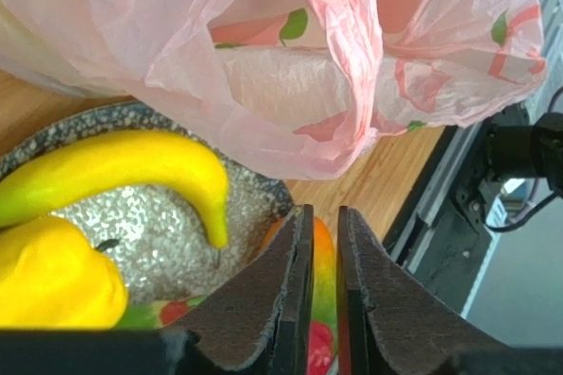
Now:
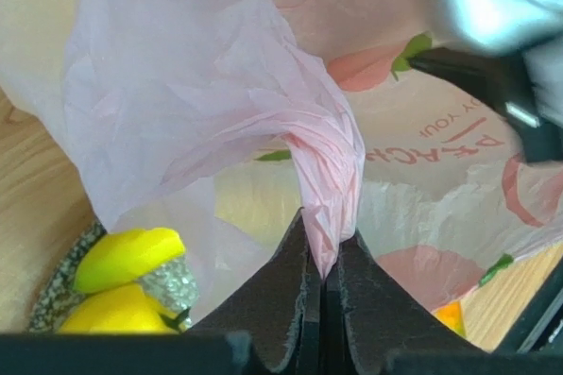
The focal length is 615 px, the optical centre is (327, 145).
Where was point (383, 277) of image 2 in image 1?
on the gripper
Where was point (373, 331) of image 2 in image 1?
on the gripper
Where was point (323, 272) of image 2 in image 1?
on the gripper
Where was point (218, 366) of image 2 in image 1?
on the gripper
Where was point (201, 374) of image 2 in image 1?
on the gripper
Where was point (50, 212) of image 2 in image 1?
out of view
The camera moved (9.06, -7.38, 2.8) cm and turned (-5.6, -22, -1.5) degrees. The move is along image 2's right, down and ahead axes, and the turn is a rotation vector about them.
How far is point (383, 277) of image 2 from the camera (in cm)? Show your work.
In image 1: it moves with the camera, so can't triangulate
Depth ≈ 10.1 cm
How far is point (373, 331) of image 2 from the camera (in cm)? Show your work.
In image 1: it moves with the camera, so can't triangulate
Depth ≈ 7.9 cm
